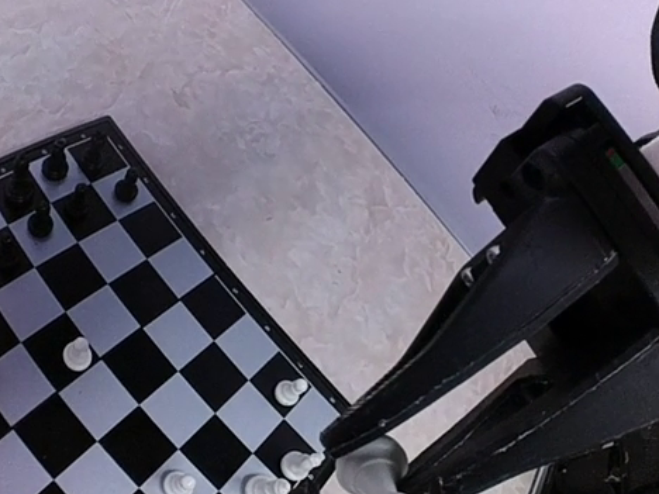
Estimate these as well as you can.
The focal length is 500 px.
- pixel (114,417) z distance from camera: 23.4 cm
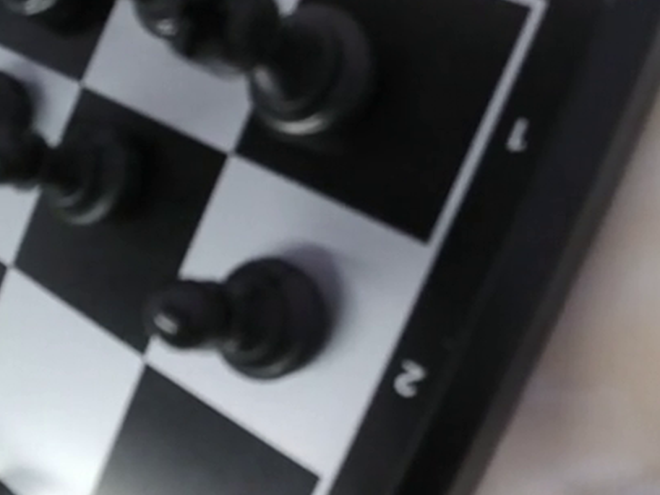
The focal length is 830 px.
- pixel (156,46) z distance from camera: 12.0 cm
